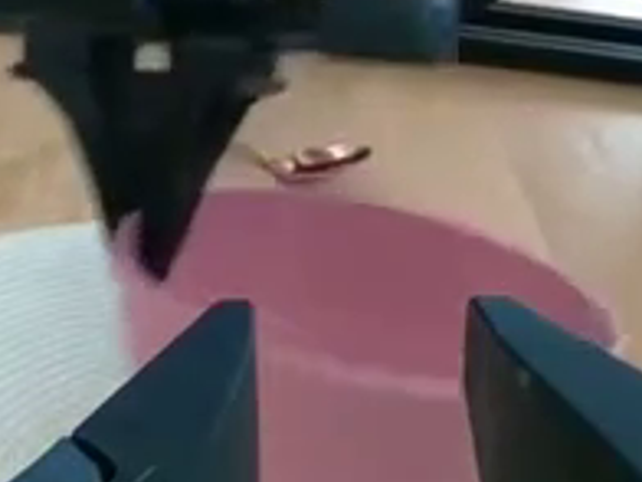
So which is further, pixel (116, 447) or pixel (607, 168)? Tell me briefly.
Between pixel (607, 168) and pixel (116, 447), the one that lies farther from the camera is pixel (607, 168).
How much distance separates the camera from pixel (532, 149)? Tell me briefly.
Pixel (532, 149) has a depth from the camera of 632 mm.
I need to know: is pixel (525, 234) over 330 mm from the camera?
Yes
